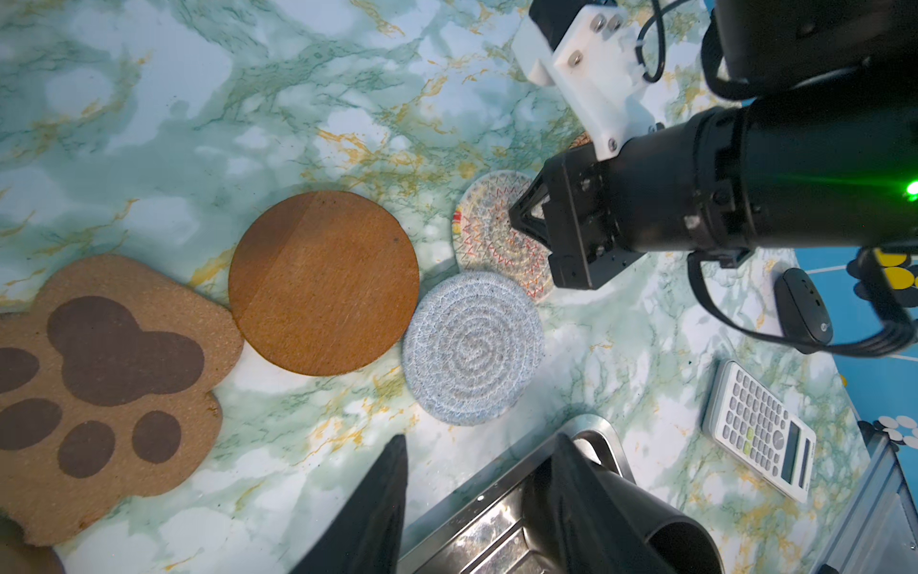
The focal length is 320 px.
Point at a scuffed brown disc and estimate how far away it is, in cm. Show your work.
Position in the image: (323, 270)
Endpoints: (310, 193), (337, 373)
Span in pixels = sqrt((337 - 310)**2 + (373 - 193)**2) = 182 px
Actual span ~ 10.8 cm
Depth = focal length * actual span / span in pixels = 320 * 10.8 / 182 = 19.0 cm
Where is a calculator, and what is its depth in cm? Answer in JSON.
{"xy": [750, 423], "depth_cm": 33.4}
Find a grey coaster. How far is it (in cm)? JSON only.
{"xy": [473, 349], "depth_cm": 24.5}
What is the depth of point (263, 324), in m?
0.188
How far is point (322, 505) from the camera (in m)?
0.200
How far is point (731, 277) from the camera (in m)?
0.374
